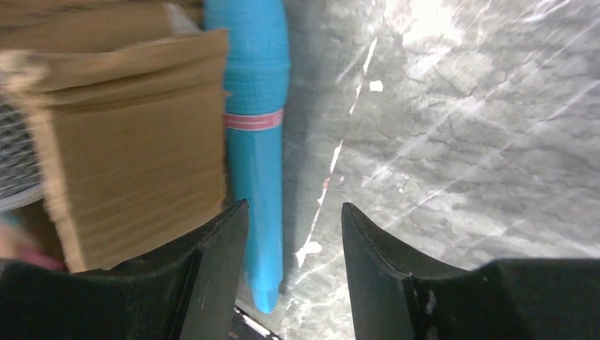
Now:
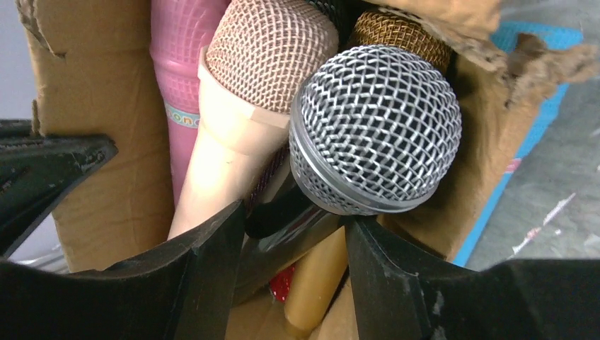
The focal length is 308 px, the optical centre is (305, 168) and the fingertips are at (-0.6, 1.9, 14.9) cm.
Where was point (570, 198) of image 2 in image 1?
[341, 145]
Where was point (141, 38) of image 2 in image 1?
out of view
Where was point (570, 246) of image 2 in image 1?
[354, 190]
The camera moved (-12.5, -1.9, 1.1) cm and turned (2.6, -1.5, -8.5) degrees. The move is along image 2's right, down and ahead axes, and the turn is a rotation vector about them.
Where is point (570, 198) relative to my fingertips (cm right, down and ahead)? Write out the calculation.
In image 1: (341, 145)
Lens distortion: small
Without the rotation = (341, 145) rotated by (-2.6, 1.5, 8.5) degrees = (351, 165)
Shift in x = 351 - 570 = -219 px
Pixels from centre = 351 - 305 = 46 px
Depth = (focal length * move right - pixels from centre * move ahead) / shift = (308 * (-12.5) - 46 * 1.1) / (-219) = (-3850 - 50.6) / (-219) = -3900.6 / (-219) = 17.8 cm
Right of the camera ~ 15.5 cm
Down from the camera ~ 1.8 cm
Offset = (right, down, depth) - fingertips = (15.5, 1.8, 17.8) - (-0.6, 1.9, 14.9) = (16.1, -0.1, 2.9) cm
Is that point where the fingertips would close? no
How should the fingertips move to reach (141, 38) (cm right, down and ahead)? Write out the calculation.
In image 1: out of view, so can't triangulate
Depth ~ 14.6 cm
Right of the camera = (x - centre x) * depth / focal length = (141 - 305) * 14.6 / 308 = -7.8 cm
Down from the camera = (y - centre y) * depth / focal length = (38 - 168) * 14.6 / 308 = -6.2 cm
Offset = (right, down, depth) - fingertips = (-7.8, -6.2, 14.6) - (-0.6, 1.9, 14.9) = (-7.2, -8.1, -0.3) cm
Is that point where the fingertips would close? no
